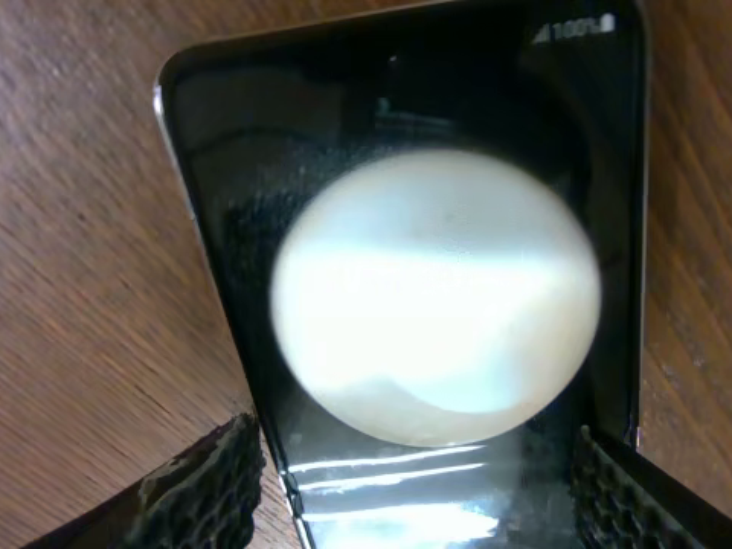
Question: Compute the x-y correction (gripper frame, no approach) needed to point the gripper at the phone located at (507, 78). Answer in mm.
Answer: right: 13 millimeters, up: 66 millimeters

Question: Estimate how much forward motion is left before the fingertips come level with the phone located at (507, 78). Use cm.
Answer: approx. 1.0 centimeters

